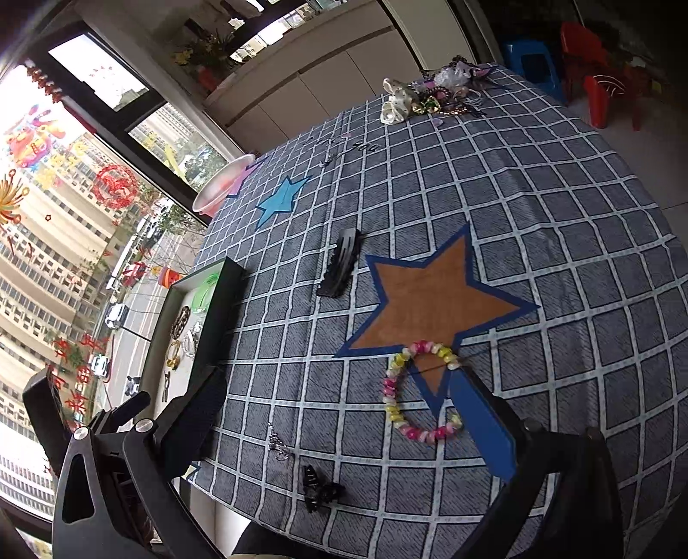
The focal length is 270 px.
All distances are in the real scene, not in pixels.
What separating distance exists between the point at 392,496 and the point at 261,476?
129 millimetres

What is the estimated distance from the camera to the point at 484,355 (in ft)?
0.521

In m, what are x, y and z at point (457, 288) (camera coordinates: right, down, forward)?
(0.095, -0.004, 0.193)

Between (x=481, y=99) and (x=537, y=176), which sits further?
(x=481, y=99)

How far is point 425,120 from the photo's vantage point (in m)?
0.331

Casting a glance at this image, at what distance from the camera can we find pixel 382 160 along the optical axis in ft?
1.094

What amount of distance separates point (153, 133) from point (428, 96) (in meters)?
1.463

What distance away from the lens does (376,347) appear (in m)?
0.209

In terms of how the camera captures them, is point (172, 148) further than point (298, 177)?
Yes

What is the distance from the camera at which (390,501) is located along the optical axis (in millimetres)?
140

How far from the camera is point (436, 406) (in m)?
0.160

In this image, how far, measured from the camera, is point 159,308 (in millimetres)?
1008

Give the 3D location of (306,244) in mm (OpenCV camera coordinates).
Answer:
(-38, -60, 322)

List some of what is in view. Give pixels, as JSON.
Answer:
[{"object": "blue stool", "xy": [533, 65]}]

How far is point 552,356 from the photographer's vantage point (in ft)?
0.423

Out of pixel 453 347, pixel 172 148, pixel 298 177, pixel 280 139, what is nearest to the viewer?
pixel 453 347

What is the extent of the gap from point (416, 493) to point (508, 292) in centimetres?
15.9

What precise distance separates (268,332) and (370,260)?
13.7 cm
